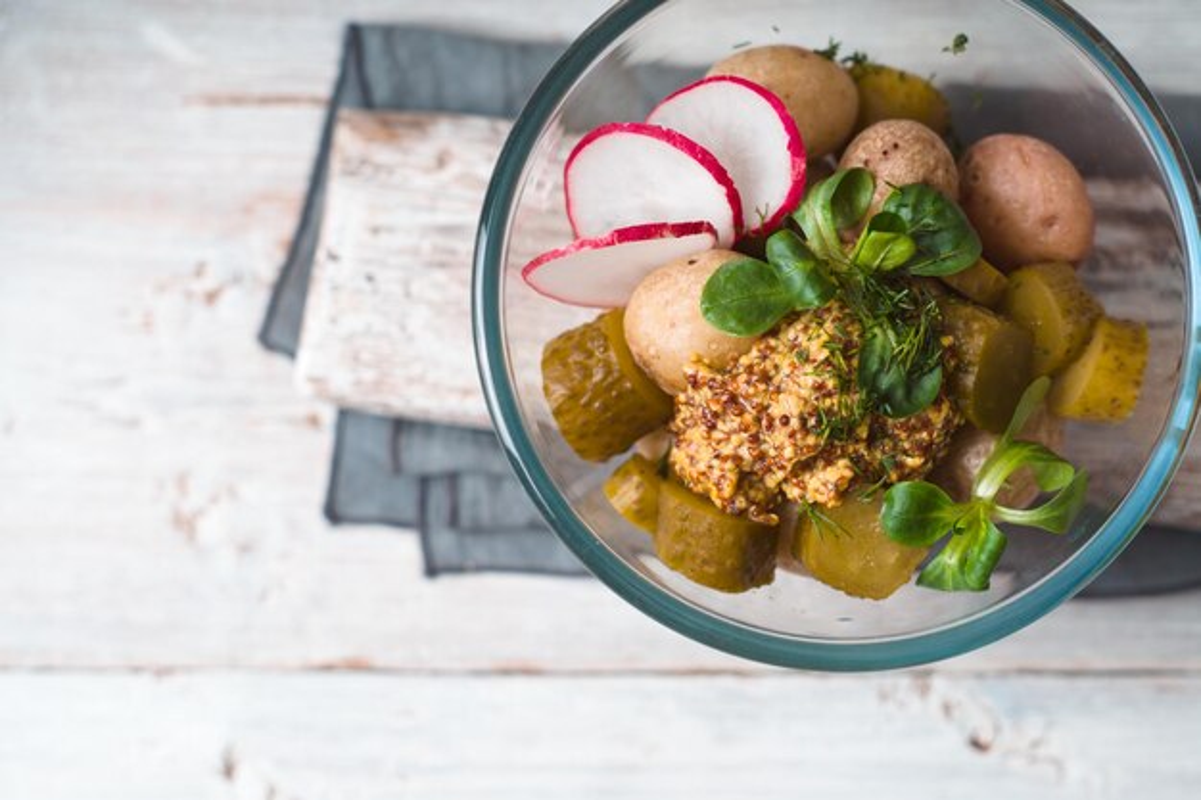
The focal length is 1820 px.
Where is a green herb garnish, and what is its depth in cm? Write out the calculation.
Location: (858, 284)
Opposite edges: (718, 269), (973, 263)
Size in pixels = sqrt((973 - 718)^2 + (269 - 263)^2) = 255 px
Physical size: about 5.0 cm
Distance = focal length * physical size / size in pixels = 1820 * 5.0 / 255 = 35.7 cm
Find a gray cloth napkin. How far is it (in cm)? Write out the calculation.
Location: (421, 451)
Opposite edges: (405, 29), (436, 570)
Size in pixels = sqrt((436 - 405)^2 + (570 - 29)^2) = 542 px
Physical size: about 14.6 cm
Distance = focal length * physical size / size in pixels = 1820 * 14.6 / 542 = 49.0 cm
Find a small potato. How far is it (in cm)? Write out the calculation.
Location: (802, 91)
Opposite edges: (741, 50), (852, 127)
Size in pixels = sqrt((852 - 741)^2 + (127 - 50)^2) = 135 px
Physical size: about 2.9 cm
Distance = focal length * physical size / size in pixels = 1820 * 2.9 / 135 = 39.1 cm
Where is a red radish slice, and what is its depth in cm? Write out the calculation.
Location: (614, 261)
Opposite edges: (532, 286), (714, 231)
Size in pixels = sqrt((714 - 532)^2 + (286 - 231)^2) = 190 px
Physical size: about 4.0 cm
Distance = focal length * physical size / size in pixels = 1820 * 4.0 / 190 = 38.3 cm
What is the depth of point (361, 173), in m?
0.474
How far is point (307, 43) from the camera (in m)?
0.507
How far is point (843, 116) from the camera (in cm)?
39.3
